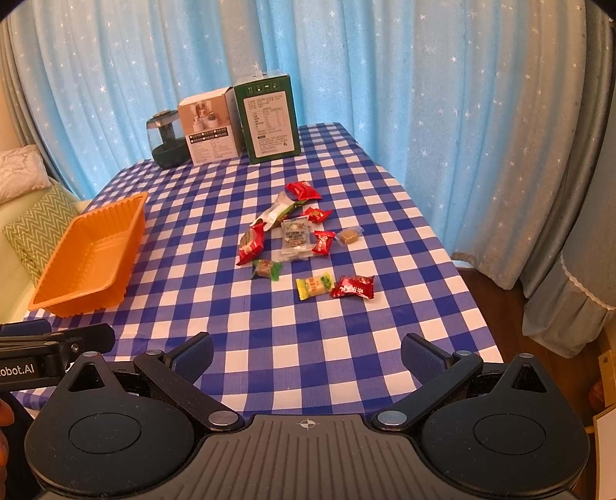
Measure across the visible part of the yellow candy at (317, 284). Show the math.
True size ≈ 4.8 cm
Endpoints: (297, 290), (334, 281)
Apparent size = sqrt((334 - 297)^2 + (290 - 281)^2) = 38 px
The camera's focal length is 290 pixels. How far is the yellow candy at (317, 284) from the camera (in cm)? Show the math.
Distance from the camera = focal length * true size / apparent size = 290 * 4.8 / 38 = 36.6 cm
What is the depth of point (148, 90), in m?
0.843
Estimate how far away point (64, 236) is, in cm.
44.6
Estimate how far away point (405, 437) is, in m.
0.050
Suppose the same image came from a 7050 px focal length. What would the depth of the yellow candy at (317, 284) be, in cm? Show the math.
Distance from the camera = focal length * true size / apparent size = 7050 * 4.8 / 38 = 890.5 cm
